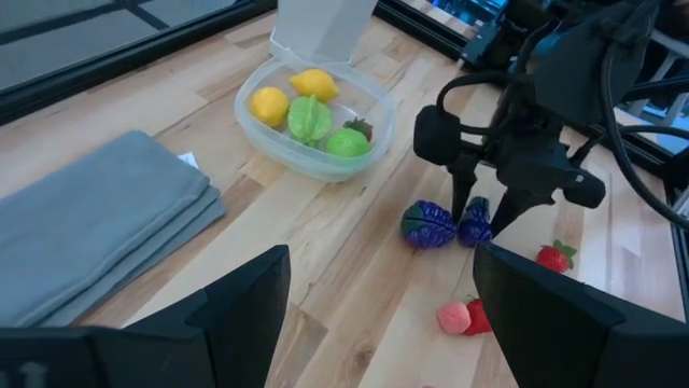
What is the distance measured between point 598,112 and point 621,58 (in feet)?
0.120

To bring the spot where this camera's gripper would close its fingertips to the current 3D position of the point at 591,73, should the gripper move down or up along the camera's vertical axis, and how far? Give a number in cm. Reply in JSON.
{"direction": "up", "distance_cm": 10.5}

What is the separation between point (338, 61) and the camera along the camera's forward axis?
0.502m

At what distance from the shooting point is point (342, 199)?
389mm

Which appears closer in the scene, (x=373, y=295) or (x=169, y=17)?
(x=373, y=295)

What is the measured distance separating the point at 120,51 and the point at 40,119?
4.68 inches

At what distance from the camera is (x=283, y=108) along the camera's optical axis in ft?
1.294

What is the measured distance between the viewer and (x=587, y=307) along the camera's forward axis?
6.3cm

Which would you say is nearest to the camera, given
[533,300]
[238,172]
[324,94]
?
[533,300]

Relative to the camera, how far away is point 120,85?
395 millimetres

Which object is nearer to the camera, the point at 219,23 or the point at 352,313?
the point at 352,313

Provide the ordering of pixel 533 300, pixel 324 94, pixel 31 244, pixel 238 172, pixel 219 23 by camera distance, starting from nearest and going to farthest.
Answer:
pixel 533 300 < pixel 31 244 < pixel 238 172 < pixel 324 94 < pixel 219 23

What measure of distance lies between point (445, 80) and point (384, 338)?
46.7 centimetres

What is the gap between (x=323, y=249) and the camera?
1.132ft

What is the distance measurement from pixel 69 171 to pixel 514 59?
2.238 ft

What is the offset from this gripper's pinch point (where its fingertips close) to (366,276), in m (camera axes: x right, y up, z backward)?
(0.008, -0.058, -0.232)

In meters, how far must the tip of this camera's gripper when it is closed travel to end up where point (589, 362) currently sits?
0.060

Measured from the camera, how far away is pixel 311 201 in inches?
14.81

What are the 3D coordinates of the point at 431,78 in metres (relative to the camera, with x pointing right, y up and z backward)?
(0.143, 0.205, -0.596)

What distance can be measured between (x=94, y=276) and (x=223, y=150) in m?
0.174

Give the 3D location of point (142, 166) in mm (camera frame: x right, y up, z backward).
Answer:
(-194, 30, -328)

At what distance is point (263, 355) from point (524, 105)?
31.5 centimetres

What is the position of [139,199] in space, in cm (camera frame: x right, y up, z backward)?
(-18.6, -0.2, -30.9)

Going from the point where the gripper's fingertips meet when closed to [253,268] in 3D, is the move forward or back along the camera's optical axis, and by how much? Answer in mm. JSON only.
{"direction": "back", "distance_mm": 23}

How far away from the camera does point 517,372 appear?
8.4cm

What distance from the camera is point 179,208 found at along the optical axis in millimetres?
312

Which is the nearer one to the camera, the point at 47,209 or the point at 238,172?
the point at 47,209
